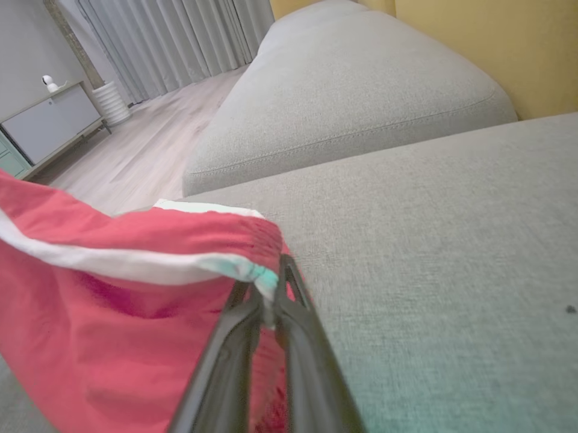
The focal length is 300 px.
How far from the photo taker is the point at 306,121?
0.500 metres

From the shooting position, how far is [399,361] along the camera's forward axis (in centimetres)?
13.7

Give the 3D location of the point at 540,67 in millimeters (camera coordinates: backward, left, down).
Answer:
(-428, -340, -202)

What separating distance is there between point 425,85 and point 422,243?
0.376 meters

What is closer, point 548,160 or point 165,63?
point 548,160

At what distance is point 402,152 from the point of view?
0.310 meters

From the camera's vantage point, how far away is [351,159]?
33.0 cm

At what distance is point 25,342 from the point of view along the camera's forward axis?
5.51 inches

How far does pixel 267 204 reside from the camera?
11.07 inches

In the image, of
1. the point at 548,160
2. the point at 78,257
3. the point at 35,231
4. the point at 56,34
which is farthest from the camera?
the point at 56,34

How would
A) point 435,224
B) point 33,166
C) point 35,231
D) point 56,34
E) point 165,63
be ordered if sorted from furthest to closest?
point 165,63
point 56,34
point 33,166
point 435,224
point 35,231

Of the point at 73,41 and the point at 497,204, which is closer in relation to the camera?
the point at 497,204

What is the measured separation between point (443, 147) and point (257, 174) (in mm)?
281

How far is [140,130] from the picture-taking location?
8.158ft

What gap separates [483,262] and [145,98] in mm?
4237

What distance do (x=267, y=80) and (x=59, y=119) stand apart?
7.696 feet

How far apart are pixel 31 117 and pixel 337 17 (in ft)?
7.058

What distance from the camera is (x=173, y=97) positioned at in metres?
3.211

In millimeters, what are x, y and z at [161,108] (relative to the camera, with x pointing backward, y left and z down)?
(-2922, 1257, -1067)

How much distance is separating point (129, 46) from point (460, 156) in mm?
4074

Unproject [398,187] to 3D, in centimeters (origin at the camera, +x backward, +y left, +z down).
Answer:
(-24.9, -8.8, -2.3)

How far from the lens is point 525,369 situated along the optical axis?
123 mm

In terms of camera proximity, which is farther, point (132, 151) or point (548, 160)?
point (132, 151)
